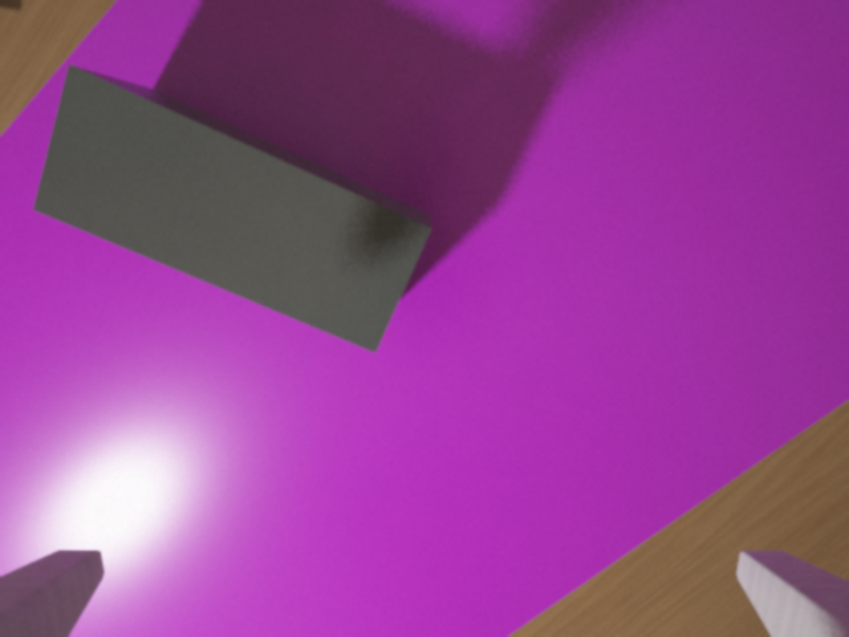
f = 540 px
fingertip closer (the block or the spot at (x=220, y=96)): block
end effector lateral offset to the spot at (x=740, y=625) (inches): 5 to the right
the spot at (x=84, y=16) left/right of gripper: left
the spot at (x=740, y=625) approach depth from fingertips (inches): 3
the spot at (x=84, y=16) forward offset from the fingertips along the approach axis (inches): 3
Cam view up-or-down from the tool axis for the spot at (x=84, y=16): up
